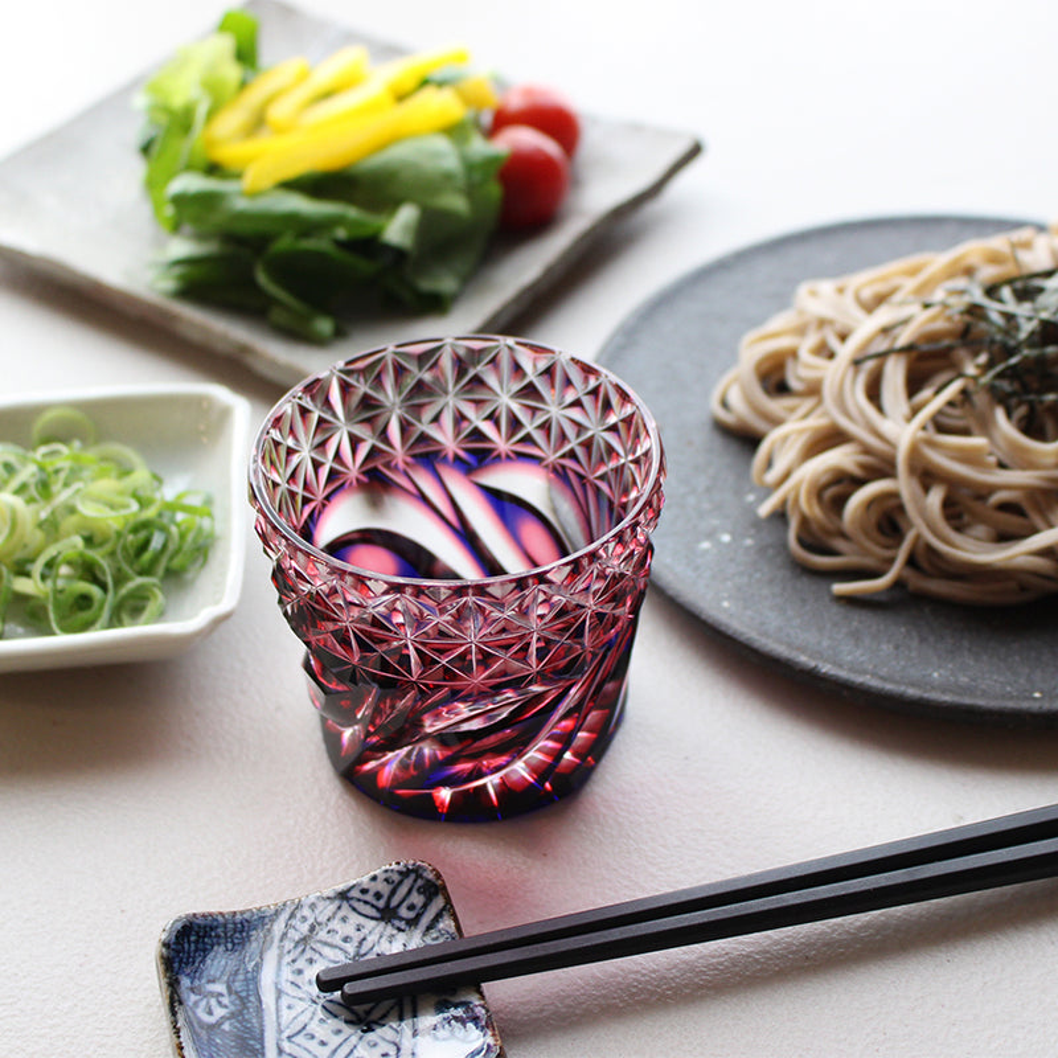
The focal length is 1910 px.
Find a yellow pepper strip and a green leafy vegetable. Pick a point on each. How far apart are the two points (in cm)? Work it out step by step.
Yellow pepper strip: at (356, 138), depth ≈ 58.4 cm
Green leafy vegetable: at (311, 216), depth ≈ 55.9 cm
Gap across the image ≈ 3.0 cm
Depth gap = 58.4 - 55.9 = 2.5 cm
Straight-line distance = √(gap across the image² + depth gap²) = √(3.0² + 2.5²) = 3.9 cm
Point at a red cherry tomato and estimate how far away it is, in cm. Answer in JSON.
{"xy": [530, 176], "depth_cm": 59.4}
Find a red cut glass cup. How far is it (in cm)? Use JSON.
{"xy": [460, 566], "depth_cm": 43.4}
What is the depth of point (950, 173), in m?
0.67
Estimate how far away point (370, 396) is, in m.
0.43
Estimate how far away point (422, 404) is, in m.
0.43
